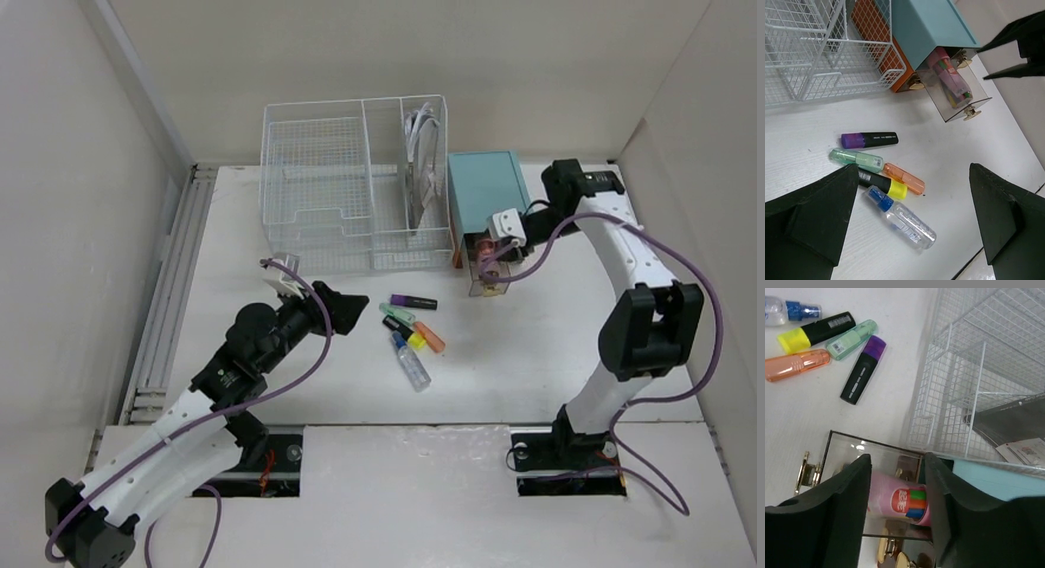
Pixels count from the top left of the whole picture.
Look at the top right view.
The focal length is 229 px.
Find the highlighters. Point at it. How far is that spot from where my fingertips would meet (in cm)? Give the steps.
Where the fingertips would meet: pixel (912, 168), depth ~ 14.9 cm
Highlighters: pixel (904, 178), depth ~ 39.4 cm
Ahead = object depth - fingertip depth = 39.4 - 14.9 = 24.5 cm
Right of the fingertips ~ -2.4 cm
Down from the fingertips ~ 4.5 cm
Distance = sqrt(ahead**2 + right**2 + down**2) = sqrt(24.5**2 + (-2.4)**2 + 4.5**2) = 25.0 cm
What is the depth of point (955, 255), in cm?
40.5
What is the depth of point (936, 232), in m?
0.403
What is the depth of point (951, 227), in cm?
42.7
